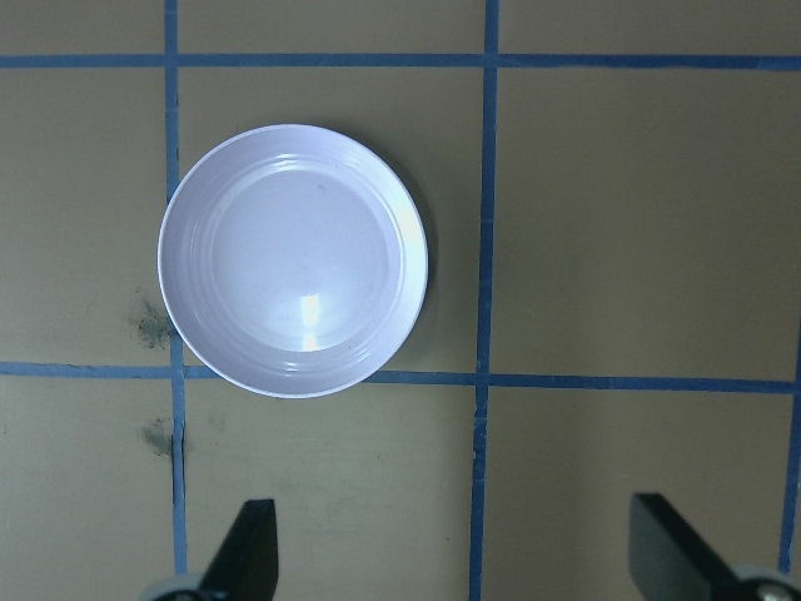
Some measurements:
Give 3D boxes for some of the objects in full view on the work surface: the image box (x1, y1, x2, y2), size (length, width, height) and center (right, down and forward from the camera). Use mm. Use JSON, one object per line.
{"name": "white plate", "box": [158, 124, 427, 397], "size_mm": [194, 193, 22], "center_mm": [-81, -28, 438]}

